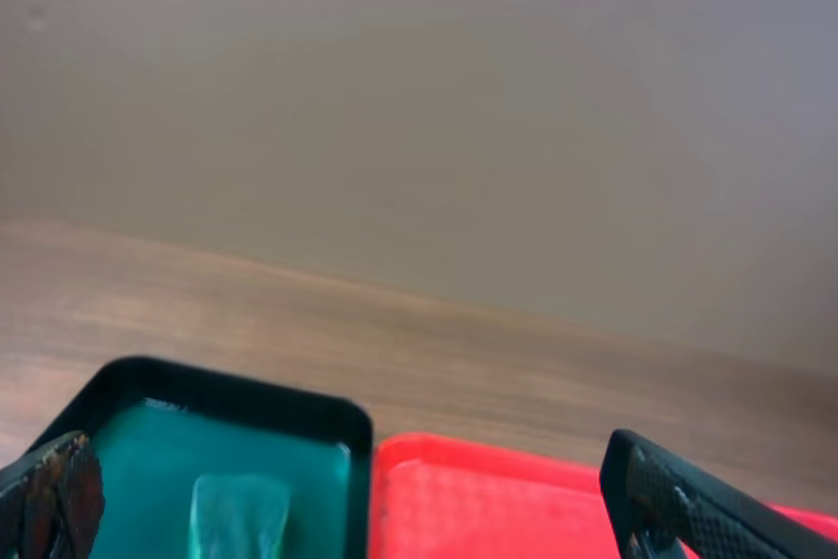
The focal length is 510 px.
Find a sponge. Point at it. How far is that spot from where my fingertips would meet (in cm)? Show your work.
Where the fingertips would meet: pixel (348, 459), depth ≈ 9.5 cm
Sponge: pixel (241, 513), depth ≈ 26.6 cm
Forward = object depth - fingertip depth = 26.6 - 9.5 = 17.1 cm
Right of the fingertips ≈ -5.9 cm
Down from the fingertips ≈ 9.0 cm
Distance = sqrt(forward^2 + right^2 + down^2) = sqrt(17.1^2 + (-5.9)^2 + 9.0^2) = 20.2 cm
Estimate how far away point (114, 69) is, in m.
0.538
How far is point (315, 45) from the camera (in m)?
0.522
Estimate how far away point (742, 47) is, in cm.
50.9
